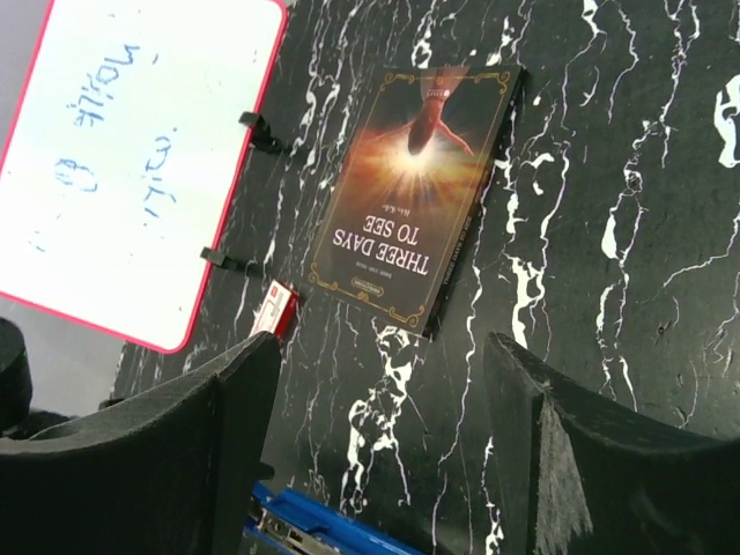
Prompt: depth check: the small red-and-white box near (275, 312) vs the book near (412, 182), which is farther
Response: The small red-and-white box.

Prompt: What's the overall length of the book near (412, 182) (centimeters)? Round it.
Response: Approx. 21 centimeters.

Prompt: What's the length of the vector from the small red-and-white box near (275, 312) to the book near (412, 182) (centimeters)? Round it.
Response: Approx. 19 centimeters.

